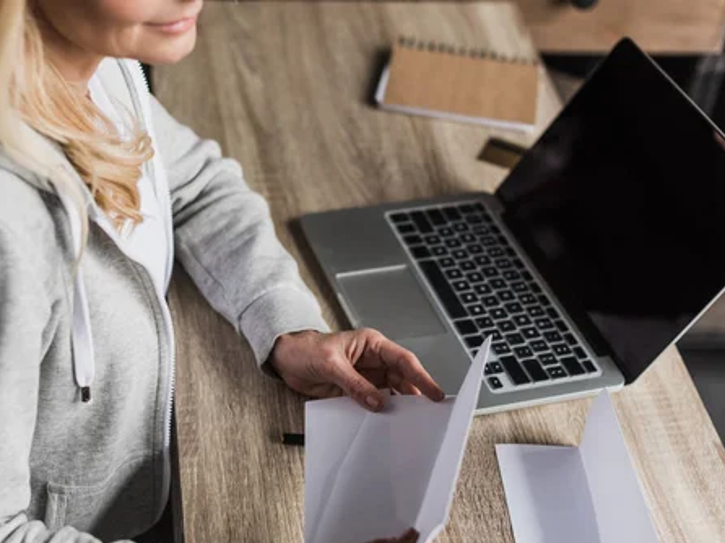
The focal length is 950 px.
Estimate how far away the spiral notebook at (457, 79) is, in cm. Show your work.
Endpoints: (381, 72), (537, 98)
True size ≈ 22.7 cm
Size in pixels = sqrt((537 - 381)^2 + (98 - 72)^2) = 158 px
Depth = focal length * true size / size in pixels = 950 * 22.7 / 158 = 136.5 cm
